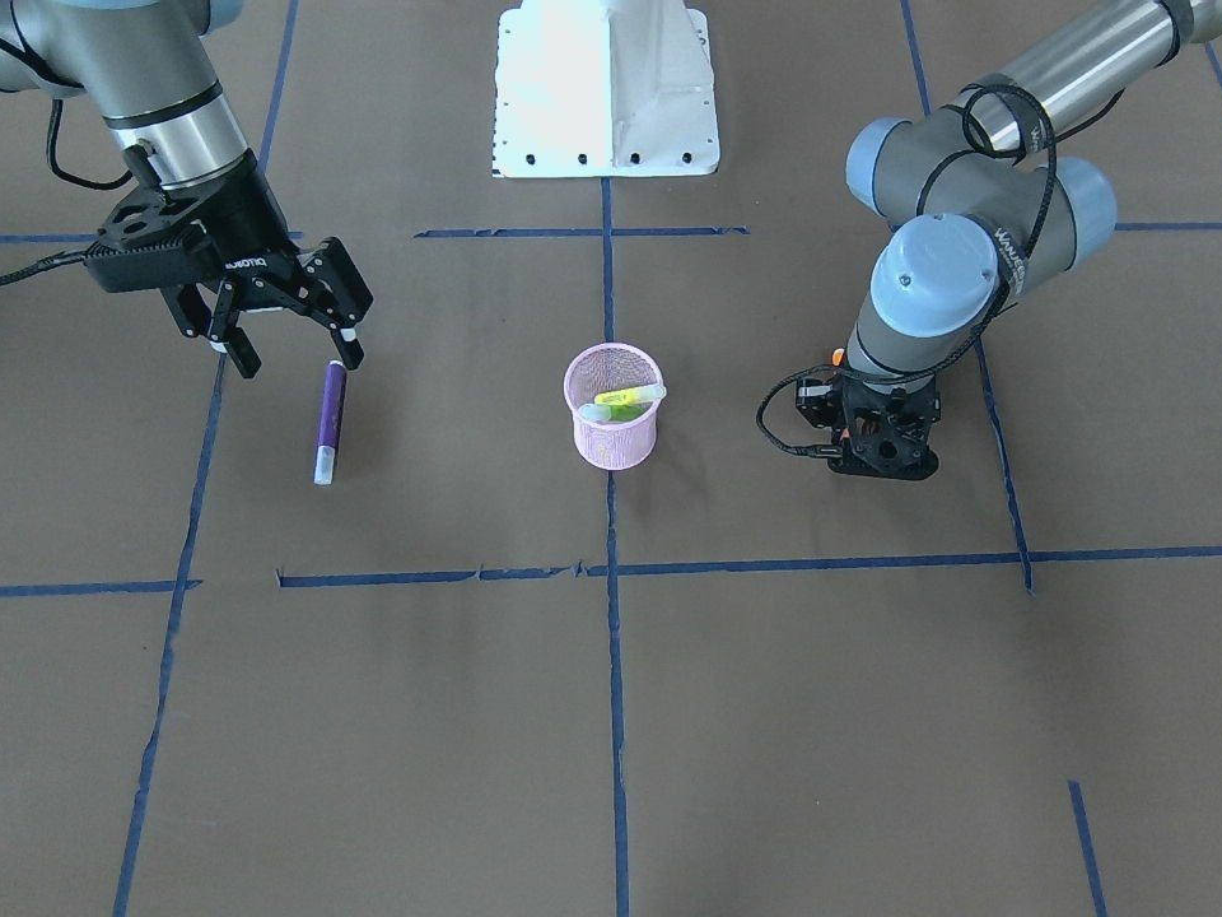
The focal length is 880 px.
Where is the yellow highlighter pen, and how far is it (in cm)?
(620, 396), 84.2 cm
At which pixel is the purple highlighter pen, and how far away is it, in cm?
(332, 405), 88.1 cm
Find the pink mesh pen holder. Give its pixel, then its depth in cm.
(597, 369), 85.7 cm
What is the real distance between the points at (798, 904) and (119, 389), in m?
0.813
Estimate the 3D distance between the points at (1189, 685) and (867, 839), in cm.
33.9
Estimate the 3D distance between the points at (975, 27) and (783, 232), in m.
0.436
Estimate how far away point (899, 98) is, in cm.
110.6
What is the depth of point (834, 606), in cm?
82.7
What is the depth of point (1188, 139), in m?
1.090
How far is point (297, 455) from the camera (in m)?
0.871
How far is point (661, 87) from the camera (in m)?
1.056
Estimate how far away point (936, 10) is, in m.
1.169
